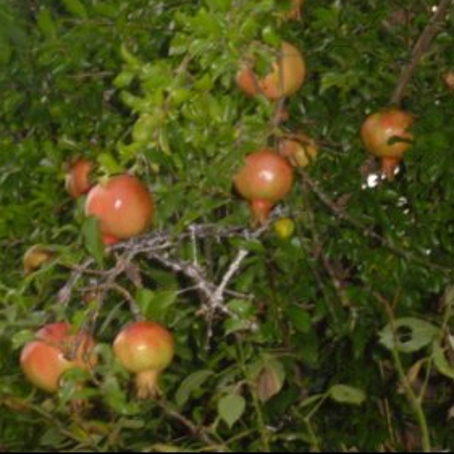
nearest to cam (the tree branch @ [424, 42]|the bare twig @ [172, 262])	the bare twig
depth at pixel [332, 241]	2.49 m
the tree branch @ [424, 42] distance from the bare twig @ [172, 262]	0.55 m
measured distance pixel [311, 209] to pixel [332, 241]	0.07 m
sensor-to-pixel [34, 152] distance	2.45 m
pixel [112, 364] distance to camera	2.05 m
